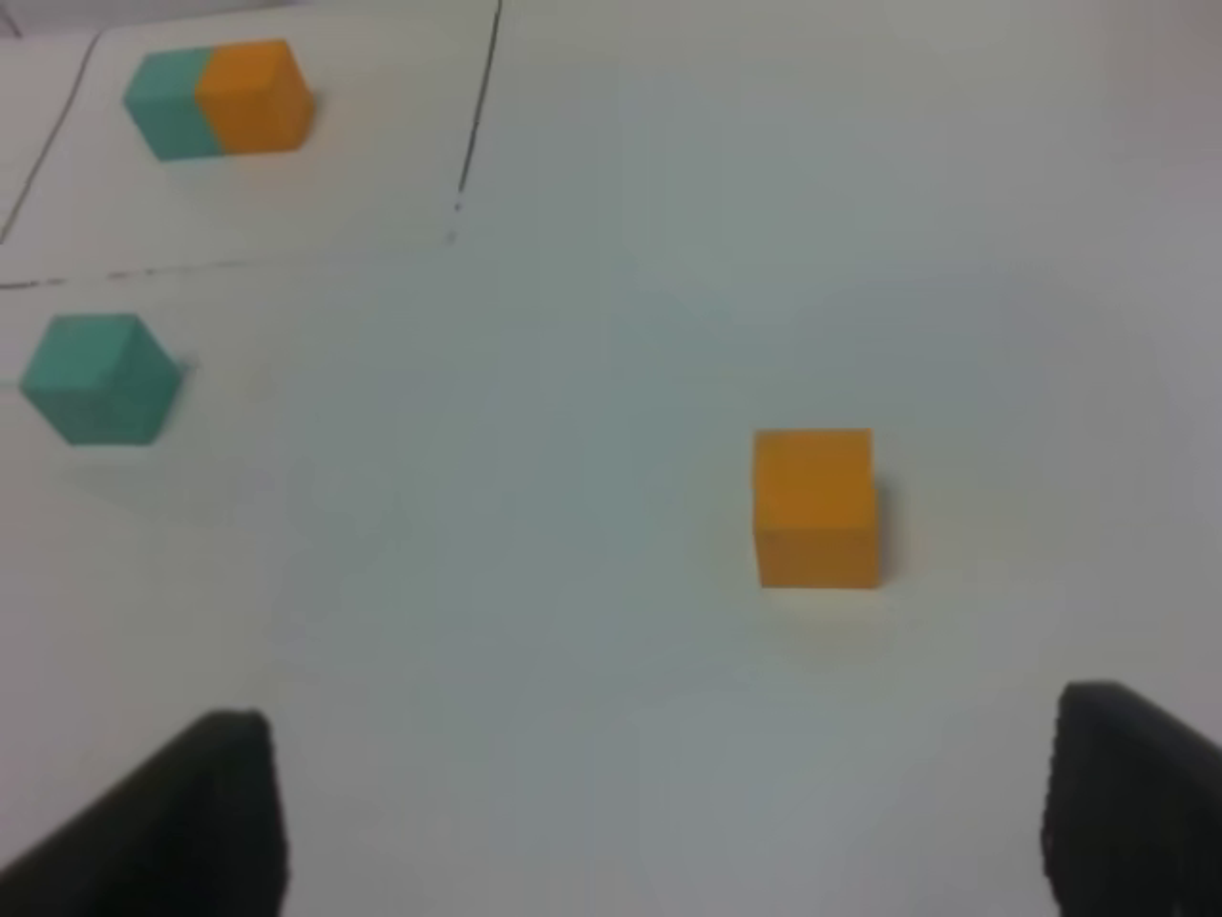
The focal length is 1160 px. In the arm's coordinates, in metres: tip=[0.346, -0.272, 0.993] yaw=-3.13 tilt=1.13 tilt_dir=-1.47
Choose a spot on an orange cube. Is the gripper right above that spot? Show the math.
Orange cube: at (816, 505)
Spot straight below the gripper: below the picture
Error right in the picture ~ 0.036 m
Error up in the picture ~ 0.180 m
Picture right, in the arm's axes = (cos(yaw), sin(yaw)) = (cos(-3.13), sin(-3.13)) = (-1.000, -0.012)
Picture up, in the arm's axes = (-sin(yaw), cos(yaw)) = (0.012, -1.000)
Move = error right * picture right + error up * picture up = 0.036 * (-1.000, -0.012) + 0.180 * (0.012, -1.000) = (-0.034, -0.180) m
New position = tip + move = (0.346, -0.272) + (-0.034, -0.180) = (0.312, -0.452) m
Length of the move = sqrt((-0.034)**2 + (-0.180)**2) = 0.183 m
Lined up (within 0.02 m)? 0.183 >= 0.02, so no
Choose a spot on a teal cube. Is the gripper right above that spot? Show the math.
Teal cube: at (100, 379)
Spot straight below the gripper: below the picture
Error right in the picture ~ -0.236 m
Error up in the picture ~ 0.283 m
Picture right, in the arm's axes = (cos(yaw), sin(yaw)) = (cos(-3.13), sin(-3.13)) = (-1.000, -0.012)
Picture up, in the arm's axes = (-sin(yaw), cos(yaw)) = (0.012, -1.000)
Move = error right * picture right + error up * picture up = -0.236 * (-1.000, -0.012) + 0.283 * (0.012, -1.000) = (0.239, -0.280) m
New position = tip + move = (0.346, -0.272) + (0.239, -0.280) = (0.585, -0.552) m
Length of the move = sqrt(0.239**2 + (-0.280)**2) = 0.368 m
Lined up (within 0.02 m)? 0.368 >= 0.02, so no
